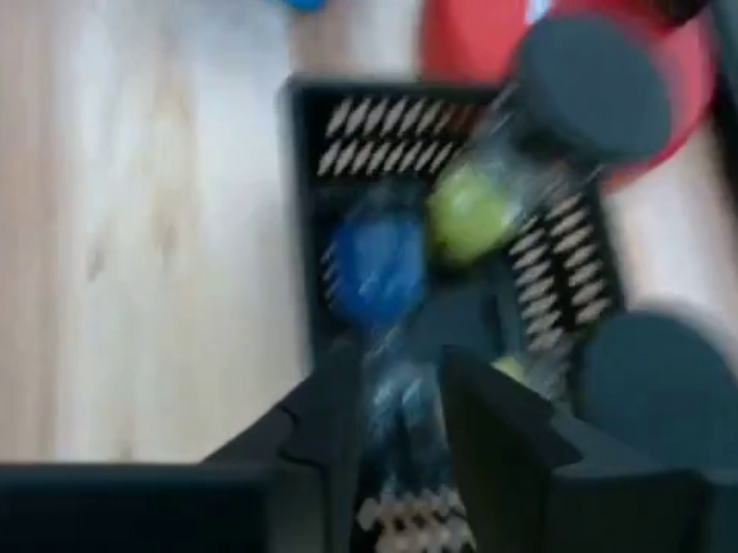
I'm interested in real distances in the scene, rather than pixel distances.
Measured point to point, the spot at pixel x=308, y=145 and the spot at pixel x=418, y=456 are 124 millimeters apart.
The spot at pixel x=497, y=240 sits 194 millimeters from the camera.
Of the two, the spot at pixel x=311, y=433 and the spot at pixel x=99, y=85, the one nearest the camera is the spot at pixel x=311, y=433.
Looking through the camera, the spot at pixel x=418, y=456 is about 191 millimeters away.
Looking through the camera, the spot at pixel x=203, y=238 is about 195 millimeters away.
The spot at pixel x=497, y=240 lies at a distance from the spot at pixel x=203, y=238 of about 115 millimeters.
